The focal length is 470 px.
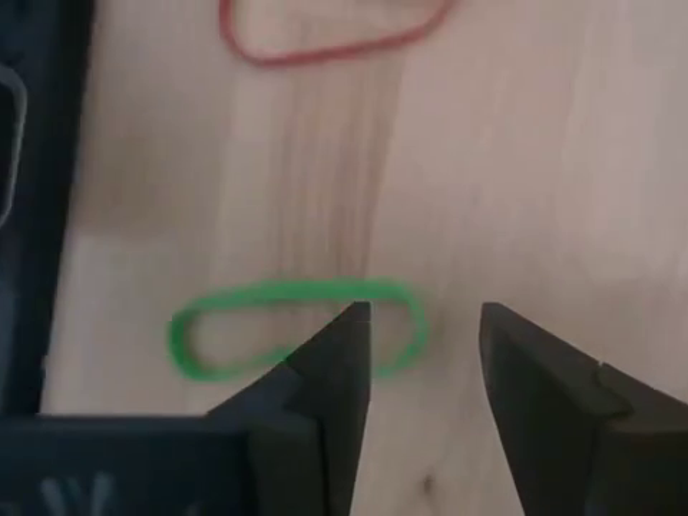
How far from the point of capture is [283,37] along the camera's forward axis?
0.128 metres

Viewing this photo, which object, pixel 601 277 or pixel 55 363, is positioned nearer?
pixel 601 277

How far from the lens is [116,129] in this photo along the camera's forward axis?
0.446ft

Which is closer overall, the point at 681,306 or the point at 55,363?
the point at 681,306

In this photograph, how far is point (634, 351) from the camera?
118 millimetres

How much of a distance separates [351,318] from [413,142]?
55 mm

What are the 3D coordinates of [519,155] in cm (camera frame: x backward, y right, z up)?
(-12.0, 4.7, 2.7)

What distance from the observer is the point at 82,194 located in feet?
0.454

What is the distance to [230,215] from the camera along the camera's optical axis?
132 millimetres

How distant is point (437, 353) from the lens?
0.126 m

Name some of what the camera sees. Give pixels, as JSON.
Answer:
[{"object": "red band", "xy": [328, 36]}, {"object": "green band", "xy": [294, 333]}]

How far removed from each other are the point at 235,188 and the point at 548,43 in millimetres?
92

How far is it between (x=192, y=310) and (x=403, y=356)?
61 millimetres

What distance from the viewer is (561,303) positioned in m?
0.120

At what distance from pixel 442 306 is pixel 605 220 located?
0.160ft

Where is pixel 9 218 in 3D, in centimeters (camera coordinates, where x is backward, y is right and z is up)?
(-13.4, -9.2, 1.1)

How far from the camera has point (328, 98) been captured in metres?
0.127
